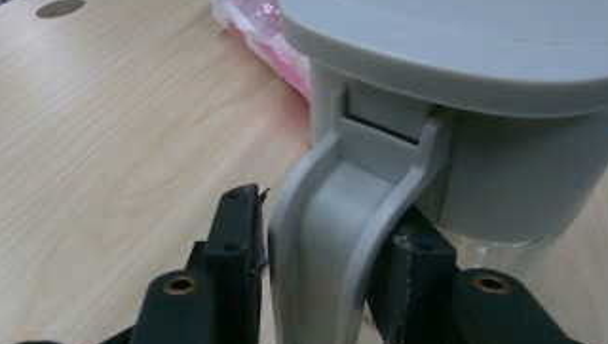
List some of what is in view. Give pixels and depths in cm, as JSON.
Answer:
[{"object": "grey latch", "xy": [331, 246], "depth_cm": 8.0}]

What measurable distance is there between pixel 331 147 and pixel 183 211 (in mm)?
134

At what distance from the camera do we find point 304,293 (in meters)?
0.089

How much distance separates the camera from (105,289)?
16.8 cm

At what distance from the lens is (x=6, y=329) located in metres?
0.156

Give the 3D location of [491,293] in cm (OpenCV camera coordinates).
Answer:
(3.0, 2.0, 6.7)

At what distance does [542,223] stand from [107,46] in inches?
13.52

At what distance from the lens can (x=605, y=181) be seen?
20.2 cm

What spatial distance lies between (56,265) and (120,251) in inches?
1.15

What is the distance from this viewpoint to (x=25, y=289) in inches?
6.66

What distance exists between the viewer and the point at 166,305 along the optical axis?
62 millimetres

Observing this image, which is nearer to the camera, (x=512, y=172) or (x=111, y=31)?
(x=512, y=172)

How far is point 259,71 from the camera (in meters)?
0.292

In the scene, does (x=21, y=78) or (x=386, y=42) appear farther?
(x=21, y=78)

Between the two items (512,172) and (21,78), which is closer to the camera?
(512,172)

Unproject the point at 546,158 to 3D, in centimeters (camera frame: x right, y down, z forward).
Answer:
(5.1, -0.3, 9.1)

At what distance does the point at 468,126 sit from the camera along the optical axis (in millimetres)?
75

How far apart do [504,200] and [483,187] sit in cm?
1.9
